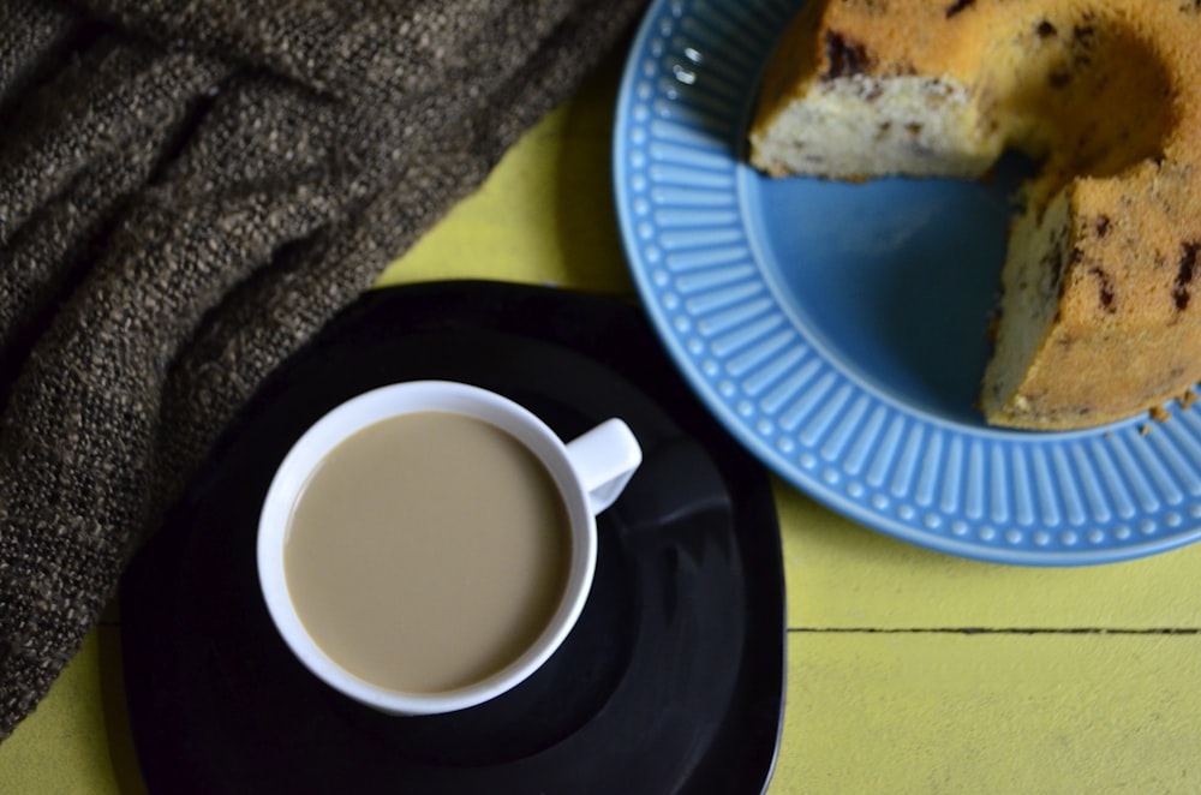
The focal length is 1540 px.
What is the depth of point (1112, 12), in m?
0.453
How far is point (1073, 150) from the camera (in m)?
0.474
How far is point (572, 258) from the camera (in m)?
0.482
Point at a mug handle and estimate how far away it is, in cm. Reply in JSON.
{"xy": [604, 461], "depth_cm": 39.1}
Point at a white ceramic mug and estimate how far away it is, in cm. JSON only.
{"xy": [567, 467], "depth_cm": 39.2}
